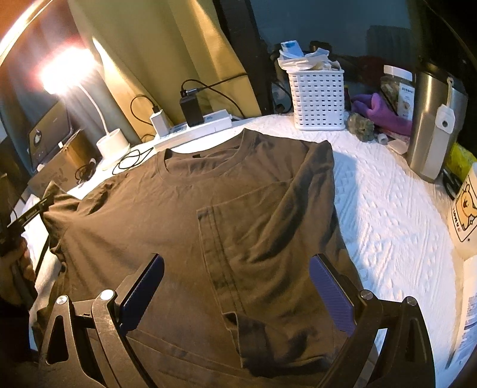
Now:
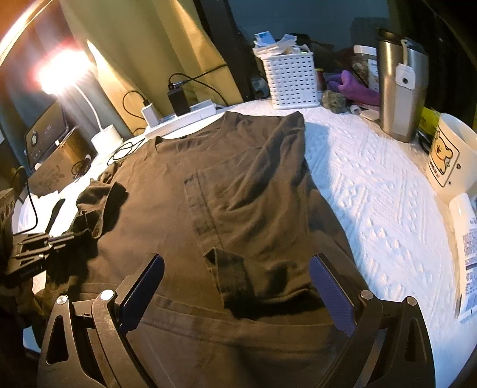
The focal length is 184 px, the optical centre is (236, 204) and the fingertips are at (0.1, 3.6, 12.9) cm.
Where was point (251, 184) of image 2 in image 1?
[275, 235]
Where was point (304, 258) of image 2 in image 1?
[324, 324]
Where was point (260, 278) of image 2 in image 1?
[281, 346]
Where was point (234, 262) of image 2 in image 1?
[256, 329]
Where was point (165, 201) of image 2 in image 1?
[176, 235]
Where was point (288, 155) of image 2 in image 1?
[317, 201]
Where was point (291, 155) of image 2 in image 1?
[320, 201]
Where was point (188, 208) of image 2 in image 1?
[203, 253]
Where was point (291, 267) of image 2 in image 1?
[311, 334]
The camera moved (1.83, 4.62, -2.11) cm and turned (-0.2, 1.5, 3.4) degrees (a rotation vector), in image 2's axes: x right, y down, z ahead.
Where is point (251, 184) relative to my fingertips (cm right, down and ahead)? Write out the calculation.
In image 1: (275, 235)
Lens distortion: small
Corrected for the turn = (275, 235) rotated by (0.2, -1.5, -3.4) degrees = (272, 232)
Disparity in y = 232 - 184 = 48 px
Pixels from centre = 232 - 204 = 28 px
Depth = (focal length * move down - pixels from centre * move ahead) / disparity = (184 * 4.62 - 28 * (-2.11)) / 48 = (850.08 - (-59.08)) / 48 = 909.16 / 48 = 18.9 cm
Right of the camera = (x - centre x) * depth / focal length = (251 - 236) * 18.9 / 184 = 1.5 cm
Down from the camera = (y - centre y) * depth / focal length = (184 - 204) * 18.9 / 184 = -2.1 cm
From the fingertips = (right, down, depth) - fingertips = (1.5, -2.1, 18.9) - (0.1, 3.6, 12.9) = (1.4, -5.7, 6.0) cm
Between the fingers? no
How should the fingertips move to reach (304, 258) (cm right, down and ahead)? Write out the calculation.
In image 1: (324, 324)
Lens distortion: too large to triangulate
Depth: about 12.6 cm
Right of the camera: about 5.1 cm
Down from the camera: about 4.0 cm
From the fingertips = (right, down, depth) - fingertips = (5.1, 4.0, 12.6) - (0.1, 3.6, 12.9) = (5.0, 0.4, -0.3) cm
Between the fingers? maybe
